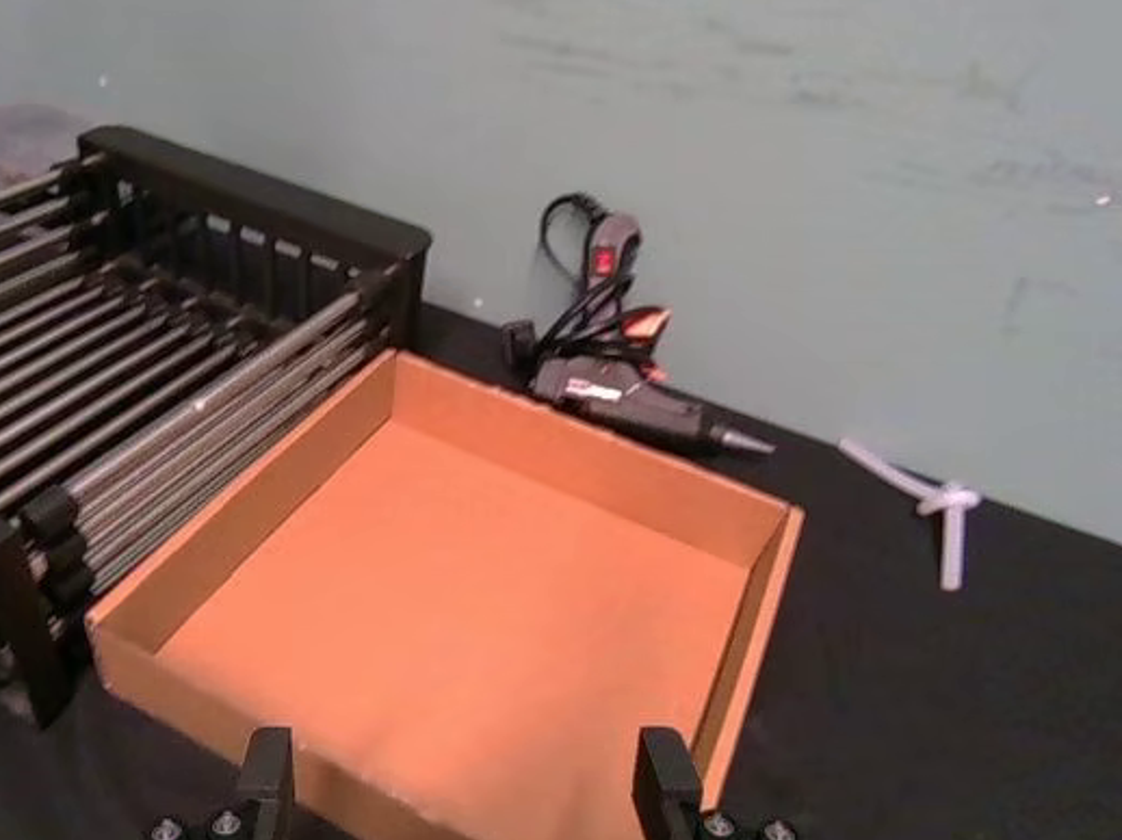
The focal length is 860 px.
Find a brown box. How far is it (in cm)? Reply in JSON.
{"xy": [458, 583], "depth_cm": 36.0}
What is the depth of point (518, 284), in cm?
50.0
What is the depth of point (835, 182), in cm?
38.6
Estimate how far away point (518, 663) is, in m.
0.331
